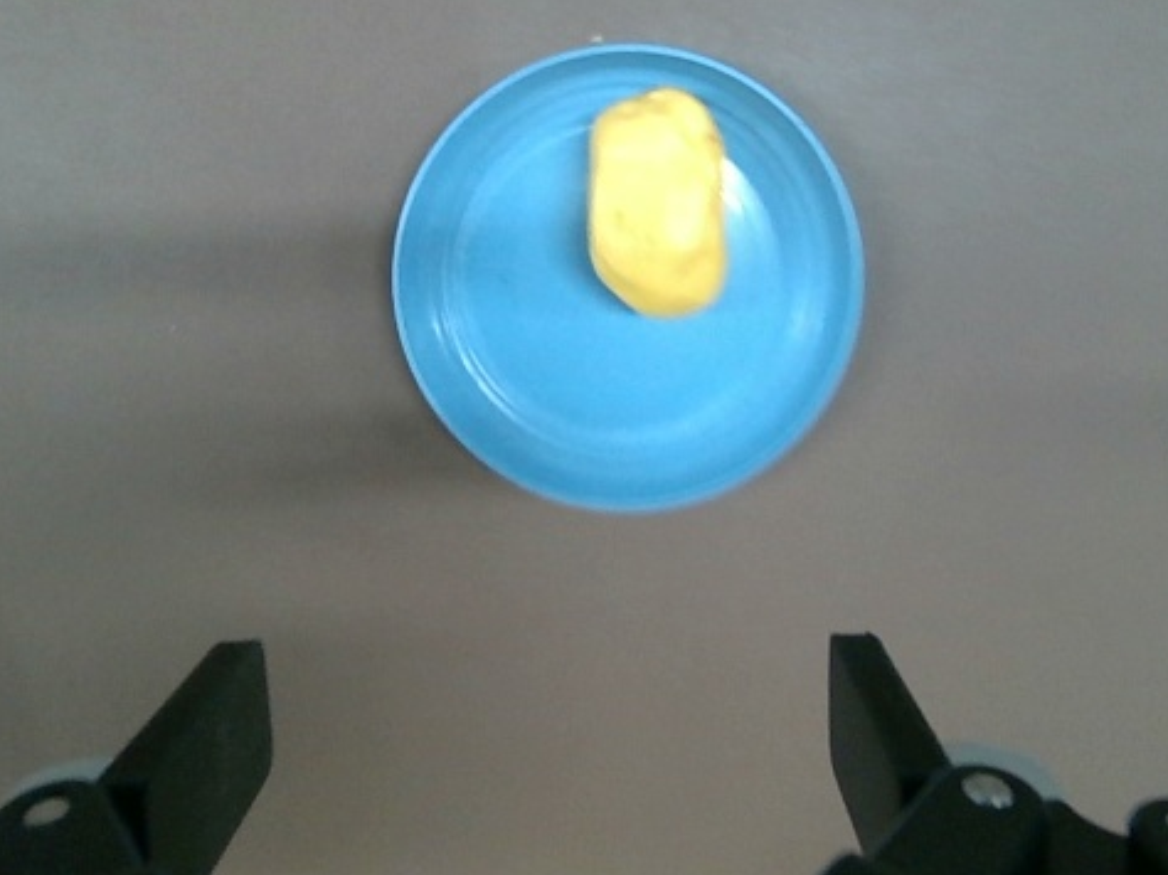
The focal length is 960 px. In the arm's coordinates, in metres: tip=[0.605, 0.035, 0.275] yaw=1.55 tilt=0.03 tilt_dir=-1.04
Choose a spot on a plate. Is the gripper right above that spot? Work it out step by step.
Plate: pixel (597, 402)
Spot straight below the gripper: (595, 366)
Offset right in the picture ≈ 0.000 m
Offset up in the picture ≈ -0.017 m
Picture right, in the arm's axes = (cos(yaw), sin(yaw)) = (cos(1.55), sin(1.55)) = (0.021, 1.000)
Picture up, in the arm's axes = (-sin(yaw), cos(yaw)) = (-1.000, 0.021)
Move = offset right × picture right + offset up × picture up = 0.000 × (0.021, 1.000) + (-0.017) × (-1.000, 0.021) = (0.017, 0.000) m
Target = tip + move = (0.605, 0.035) + (0.017, 0.000) = (0.622, 0.035) m
Length of the move = √(0.017² + 0.000²) = 0.017 m
Lined up (within 0.02 m)? 0.017 < 0.02, so yes
